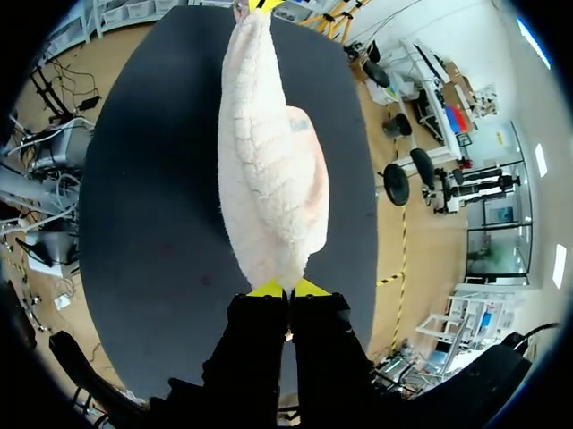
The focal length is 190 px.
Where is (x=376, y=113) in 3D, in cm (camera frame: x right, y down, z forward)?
(88.7, -102.3, 162.2)

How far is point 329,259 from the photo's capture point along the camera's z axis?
389 mm

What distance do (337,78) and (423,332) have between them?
2761mm

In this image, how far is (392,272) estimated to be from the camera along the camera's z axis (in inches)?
59.64

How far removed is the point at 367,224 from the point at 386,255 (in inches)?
50.40

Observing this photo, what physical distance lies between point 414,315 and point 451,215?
73.55 inches

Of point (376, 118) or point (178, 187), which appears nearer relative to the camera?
point (178, 187)

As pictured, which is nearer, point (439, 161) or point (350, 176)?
point (350, 176)

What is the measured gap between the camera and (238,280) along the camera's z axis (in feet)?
1.006

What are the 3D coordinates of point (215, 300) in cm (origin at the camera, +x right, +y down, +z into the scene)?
(-13.2, 15.5, 28.5)

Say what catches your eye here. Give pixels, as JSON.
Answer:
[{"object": "towel", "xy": [268, 170]}]

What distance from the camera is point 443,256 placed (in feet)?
6.870

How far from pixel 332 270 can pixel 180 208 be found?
32.5cm

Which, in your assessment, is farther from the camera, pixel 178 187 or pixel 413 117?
pixel 413 117

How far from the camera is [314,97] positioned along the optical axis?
0.416 meters

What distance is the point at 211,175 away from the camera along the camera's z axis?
12.01 inches

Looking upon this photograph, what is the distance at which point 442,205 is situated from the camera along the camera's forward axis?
2.026m

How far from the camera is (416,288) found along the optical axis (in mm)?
1707
